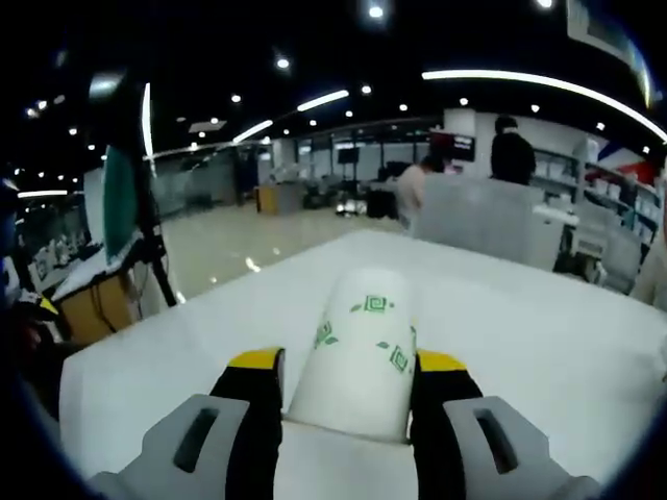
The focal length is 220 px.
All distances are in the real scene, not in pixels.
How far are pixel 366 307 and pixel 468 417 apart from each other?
6.5 cm

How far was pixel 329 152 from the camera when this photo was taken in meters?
5.174

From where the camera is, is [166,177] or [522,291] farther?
[166,177]

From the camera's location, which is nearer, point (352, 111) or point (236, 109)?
point (236, 109)

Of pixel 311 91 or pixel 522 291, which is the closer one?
pixel 522 291

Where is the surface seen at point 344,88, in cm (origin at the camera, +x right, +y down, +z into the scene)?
(-0.5, -324.3, 344.6)

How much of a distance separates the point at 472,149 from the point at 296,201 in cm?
411.3

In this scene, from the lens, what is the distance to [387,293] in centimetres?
10.7

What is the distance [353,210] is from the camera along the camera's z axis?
4911 mm

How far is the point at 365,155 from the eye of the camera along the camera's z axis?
5128mm

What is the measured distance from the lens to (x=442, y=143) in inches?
87.37

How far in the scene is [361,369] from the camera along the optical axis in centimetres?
7.3

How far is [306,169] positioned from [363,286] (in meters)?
5.734

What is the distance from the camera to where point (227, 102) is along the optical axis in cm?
323.7

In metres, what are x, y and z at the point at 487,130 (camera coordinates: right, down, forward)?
(2.997, -2.592, 3.412)

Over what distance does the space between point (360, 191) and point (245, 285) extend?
4.857 metres

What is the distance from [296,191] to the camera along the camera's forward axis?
5170 millimetres
